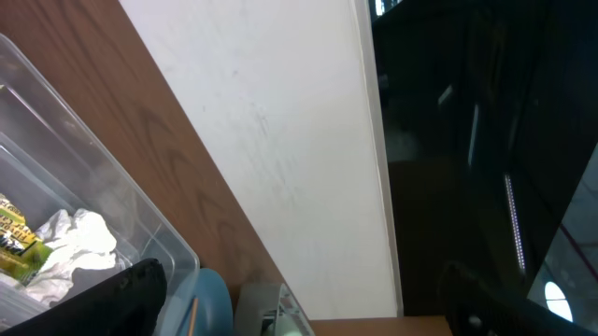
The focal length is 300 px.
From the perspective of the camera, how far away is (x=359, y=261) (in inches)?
37.19

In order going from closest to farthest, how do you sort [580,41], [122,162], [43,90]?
[43,90] → [122,162] → [580,41]

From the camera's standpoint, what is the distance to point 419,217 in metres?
0.81

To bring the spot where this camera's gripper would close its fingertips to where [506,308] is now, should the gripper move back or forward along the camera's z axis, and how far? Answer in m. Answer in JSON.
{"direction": "back", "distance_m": 0.031}

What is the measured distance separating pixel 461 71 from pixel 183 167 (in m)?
0.55

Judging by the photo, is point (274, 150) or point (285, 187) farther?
point (285, 187)

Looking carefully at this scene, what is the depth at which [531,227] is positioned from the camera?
0.82m

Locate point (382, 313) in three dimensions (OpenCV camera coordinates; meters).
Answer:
(0.318, 0.561, 1.174)

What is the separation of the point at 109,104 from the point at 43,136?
0.517ft

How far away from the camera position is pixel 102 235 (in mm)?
351

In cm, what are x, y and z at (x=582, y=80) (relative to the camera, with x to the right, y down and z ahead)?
(51.7, -16.2, 55.1)

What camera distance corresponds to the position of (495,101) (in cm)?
58.2

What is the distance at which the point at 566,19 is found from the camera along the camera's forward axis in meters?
0.49

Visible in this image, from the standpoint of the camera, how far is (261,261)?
0.88 metres

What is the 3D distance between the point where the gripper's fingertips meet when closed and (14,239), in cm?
31.6

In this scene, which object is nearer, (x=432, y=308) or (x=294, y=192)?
(x=294, y=192)

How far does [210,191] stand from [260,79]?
27.1 cm

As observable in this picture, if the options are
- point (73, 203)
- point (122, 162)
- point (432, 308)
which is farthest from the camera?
point (432, 308)

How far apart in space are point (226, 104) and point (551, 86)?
61.7 centimetres

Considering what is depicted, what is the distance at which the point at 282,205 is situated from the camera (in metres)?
0.79

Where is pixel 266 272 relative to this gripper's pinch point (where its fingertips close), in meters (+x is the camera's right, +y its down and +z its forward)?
(-0.101, 0.273, 0.809)

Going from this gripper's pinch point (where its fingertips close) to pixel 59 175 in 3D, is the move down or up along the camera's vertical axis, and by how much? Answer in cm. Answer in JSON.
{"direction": "up", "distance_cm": 2.7}

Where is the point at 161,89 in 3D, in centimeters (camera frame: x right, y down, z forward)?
(-25.9, -14.9, 55.9)

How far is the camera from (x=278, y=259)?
0.96 meters

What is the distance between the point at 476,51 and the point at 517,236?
1.936 ft

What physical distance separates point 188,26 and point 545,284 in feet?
4.37
